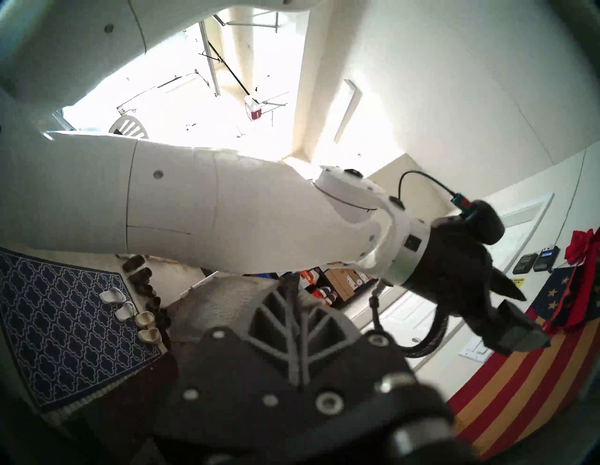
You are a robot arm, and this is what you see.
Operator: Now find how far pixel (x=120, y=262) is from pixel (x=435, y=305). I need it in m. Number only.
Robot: 2.33
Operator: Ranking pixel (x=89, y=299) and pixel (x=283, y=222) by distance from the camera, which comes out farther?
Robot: pixel (x=89, y=299)
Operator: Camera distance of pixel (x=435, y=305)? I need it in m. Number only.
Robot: 1.21
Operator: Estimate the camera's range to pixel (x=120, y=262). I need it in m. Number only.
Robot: 1.74
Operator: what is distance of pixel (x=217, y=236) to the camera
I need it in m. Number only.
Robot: 0.15
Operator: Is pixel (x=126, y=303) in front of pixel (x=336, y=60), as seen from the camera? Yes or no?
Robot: Yes.
